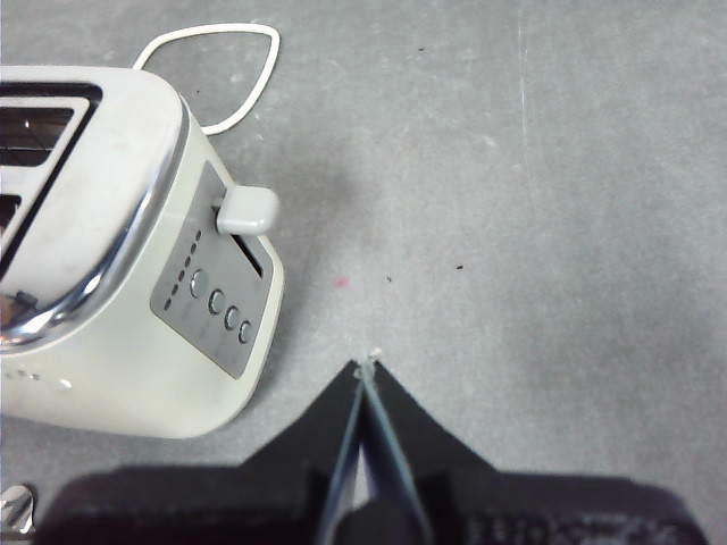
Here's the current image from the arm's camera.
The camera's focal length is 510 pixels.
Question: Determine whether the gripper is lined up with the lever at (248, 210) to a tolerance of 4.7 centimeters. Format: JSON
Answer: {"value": false}

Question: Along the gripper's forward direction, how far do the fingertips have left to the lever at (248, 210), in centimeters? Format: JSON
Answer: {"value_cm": 13.8}

